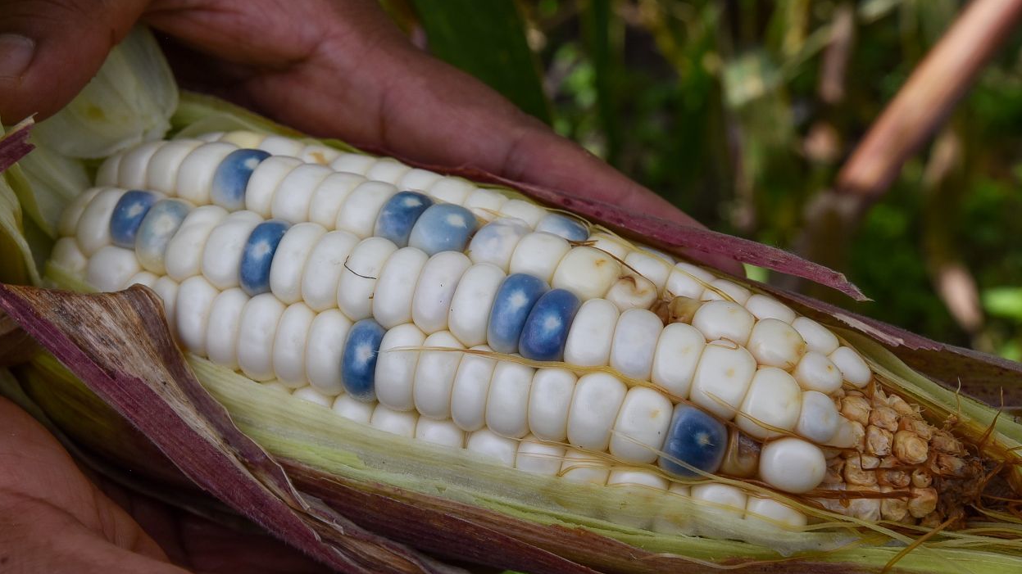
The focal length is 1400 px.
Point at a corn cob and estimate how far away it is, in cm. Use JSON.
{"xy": [501, 333], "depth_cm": 21.5}
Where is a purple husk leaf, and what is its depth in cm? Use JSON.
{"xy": [148, 386], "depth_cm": 20.7}
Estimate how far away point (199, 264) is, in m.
0.232
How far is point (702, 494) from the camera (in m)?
0.208
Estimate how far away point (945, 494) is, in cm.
20.9
